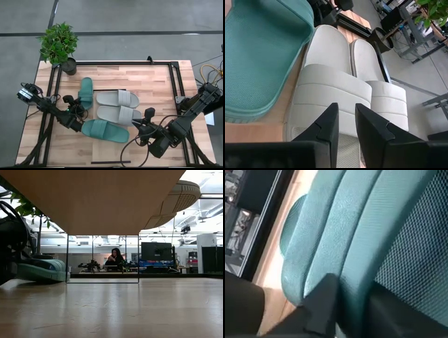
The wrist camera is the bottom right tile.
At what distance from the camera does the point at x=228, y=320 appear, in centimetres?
Around 29.3 centimetres.

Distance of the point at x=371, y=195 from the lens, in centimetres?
Around 9.5 centimetres.

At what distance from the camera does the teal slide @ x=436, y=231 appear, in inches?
Around 4.2 inches.

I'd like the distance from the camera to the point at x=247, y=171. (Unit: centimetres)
Around 249.0 centimetres.

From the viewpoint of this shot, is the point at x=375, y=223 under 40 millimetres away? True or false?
False.

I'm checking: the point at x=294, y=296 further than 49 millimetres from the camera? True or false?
True.

